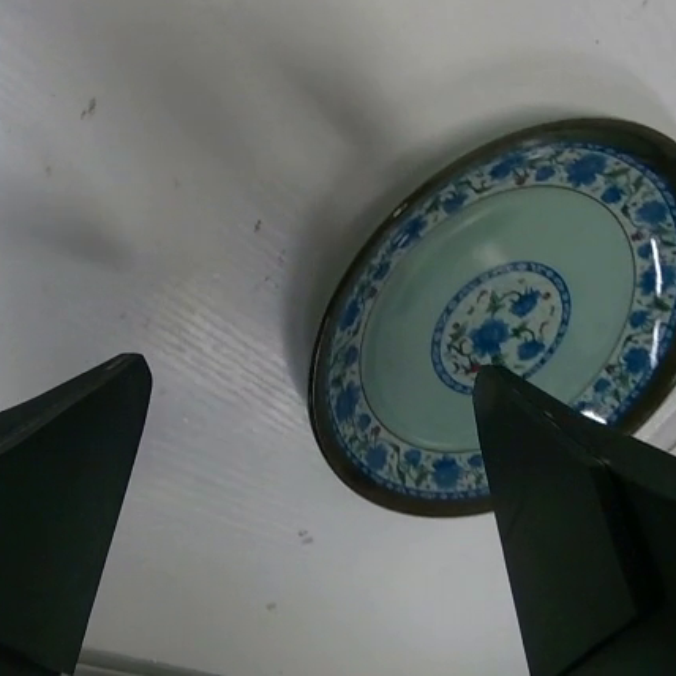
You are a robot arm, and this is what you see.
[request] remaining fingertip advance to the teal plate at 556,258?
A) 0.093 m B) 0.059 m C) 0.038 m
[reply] B
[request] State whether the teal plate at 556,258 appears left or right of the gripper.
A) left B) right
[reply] B
